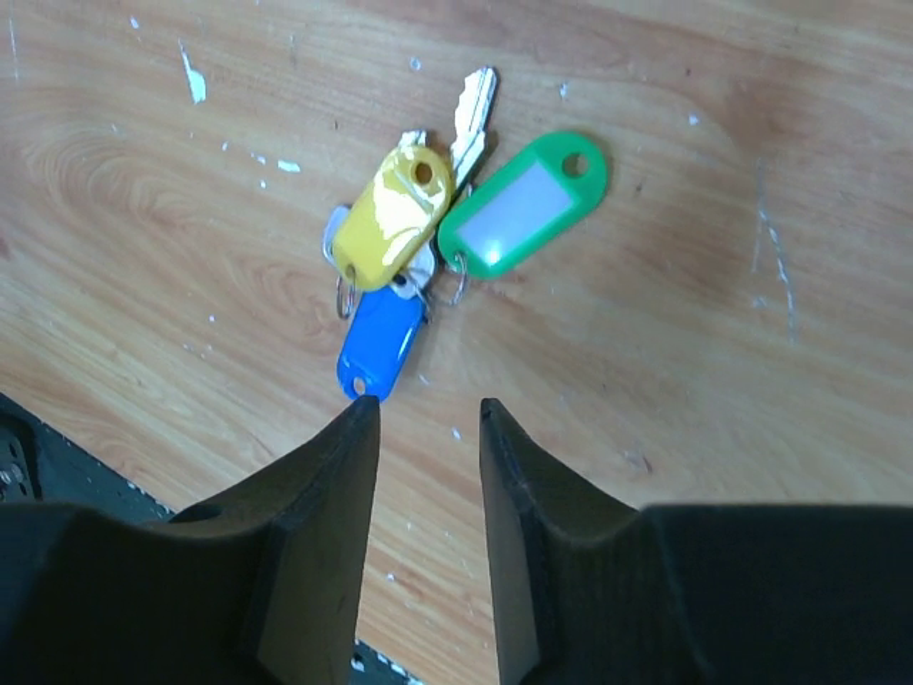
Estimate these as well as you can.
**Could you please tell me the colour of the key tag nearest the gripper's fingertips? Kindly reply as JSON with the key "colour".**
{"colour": "blue"}

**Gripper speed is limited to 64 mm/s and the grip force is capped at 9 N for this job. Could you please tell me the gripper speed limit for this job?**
64 mm/s

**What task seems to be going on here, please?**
Picking up tagged keys

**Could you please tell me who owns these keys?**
Can't tell from the photo

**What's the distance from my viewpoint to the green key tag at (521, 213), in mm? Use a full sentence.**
The photo places the green key tag at (521, 213) at a depth of 137 mm.

